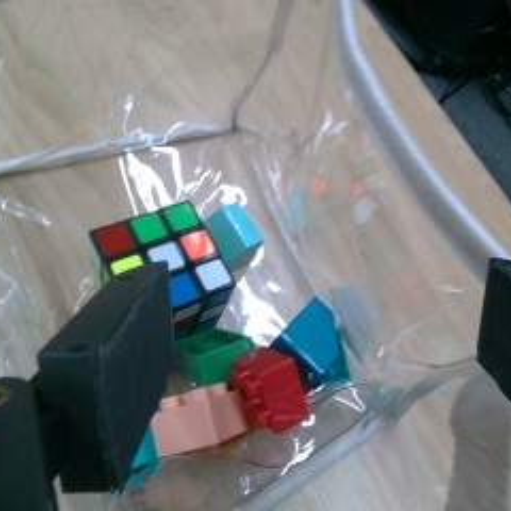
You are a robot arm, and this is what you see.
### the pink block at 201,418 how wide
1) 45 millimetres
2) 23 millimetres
2

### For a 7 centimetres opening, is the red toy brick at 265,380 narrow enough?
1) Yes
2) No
1

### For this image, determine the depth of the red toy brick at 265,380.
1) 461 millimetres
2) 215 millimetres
2

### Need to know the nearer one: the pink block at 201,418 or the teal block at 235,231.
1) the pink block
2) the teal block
1

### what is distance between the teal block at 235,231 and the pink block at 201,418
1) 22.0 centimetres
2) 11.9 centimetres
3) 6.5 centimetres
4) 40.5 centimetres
2

